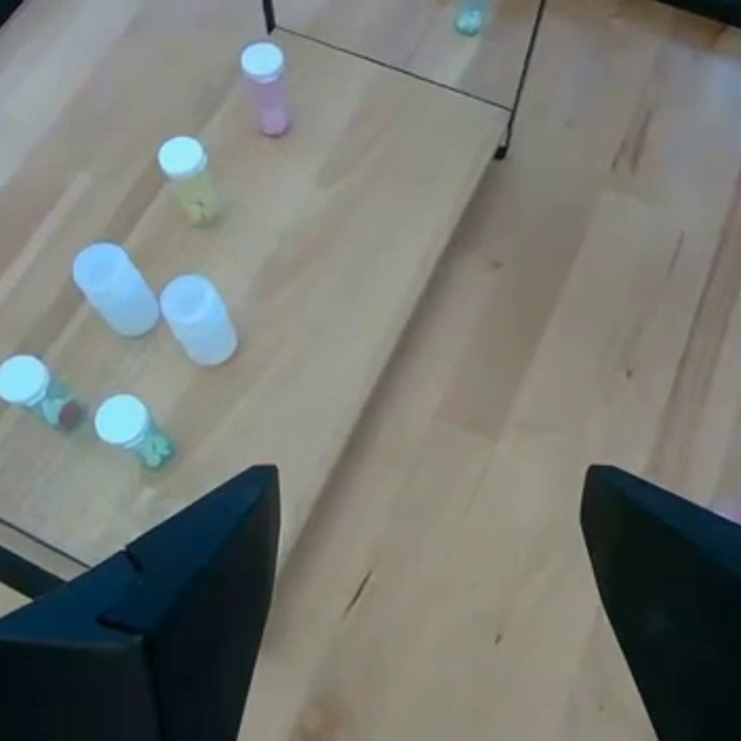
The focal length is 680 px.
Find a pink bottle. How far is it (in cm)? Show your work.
Pixel: (264, 59)
Opposite edges: (260, 42), (270, 134)
Apparent size = √((270 − 260)² + (134 − 42)²) = 93 px
Actual size ≈ 6.2 cm
Depth = focal length × actual size ÷ apparent size = 680 × 6.2 ÷ 93 = 45.3 cm
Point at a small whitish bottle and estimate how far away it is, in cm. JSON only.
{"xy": [129, 430], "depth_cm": 34.8}
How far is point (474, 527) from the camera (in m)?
0.436
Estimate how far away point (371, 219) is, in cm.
46.5
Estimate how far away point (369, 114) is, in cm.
49.5
